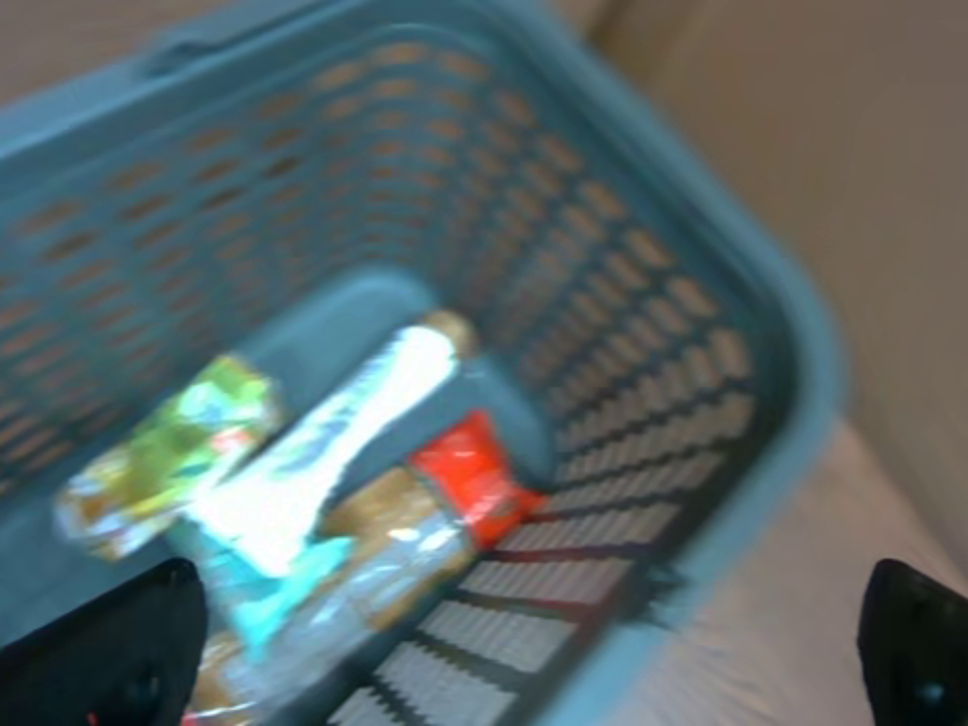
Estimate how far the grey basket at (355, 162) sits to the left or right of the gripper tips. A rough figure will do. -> 10 cm left
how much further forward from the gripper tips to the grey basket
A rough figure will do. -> 33 cm
